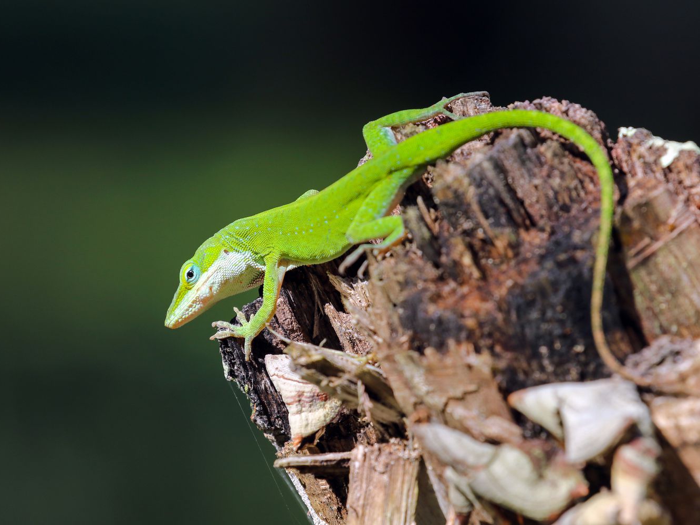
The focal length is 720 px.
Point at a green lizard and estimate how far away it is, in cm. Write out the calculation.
Pixel: (358, 218)
Edge pixels: (181, 273), (598, 147)
Apparent size = sqrt((598 - 181)^2 + (273 - 147)^2) = 436 px
True size: about 9.0 cm
Depth = focal length * true size / apparent size = 720 * 9.0 / 436 = 14.9 cm
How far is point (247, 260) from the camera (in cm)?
16.9
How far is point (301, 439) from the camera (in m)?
0.14
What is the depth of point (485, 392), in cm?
10.0
